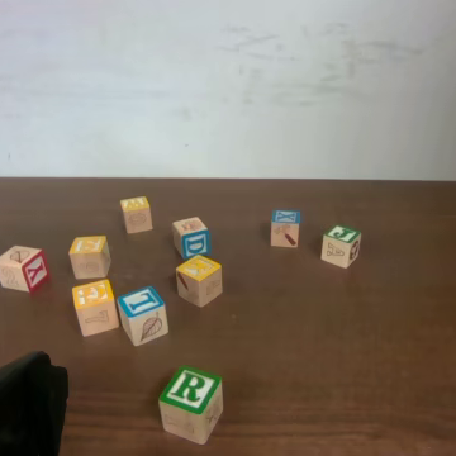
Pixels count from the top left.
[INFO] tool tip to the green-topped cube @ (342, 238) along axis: 30.7cm
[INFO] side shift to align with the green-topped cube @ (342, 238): 8.6cm to the right
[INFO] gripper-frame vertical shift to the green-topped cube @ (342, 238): 11.5cm down
